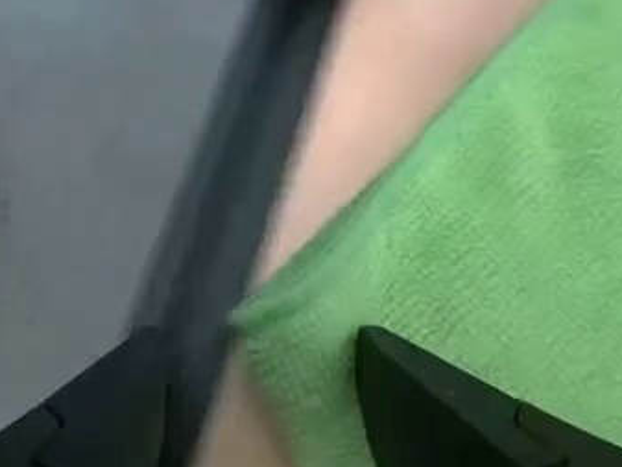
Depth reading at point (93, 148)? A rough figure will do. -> 925 mm
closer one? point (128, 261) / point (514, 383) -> point (514, 383)
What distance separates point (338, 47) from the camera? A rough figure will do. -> 143 mm
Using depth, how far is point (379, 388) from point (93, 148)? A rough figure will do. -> 917 mm
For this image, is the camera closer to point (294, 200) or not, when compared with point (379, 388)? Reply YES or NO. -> NO
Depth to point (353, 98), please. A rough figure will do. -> 139 mm
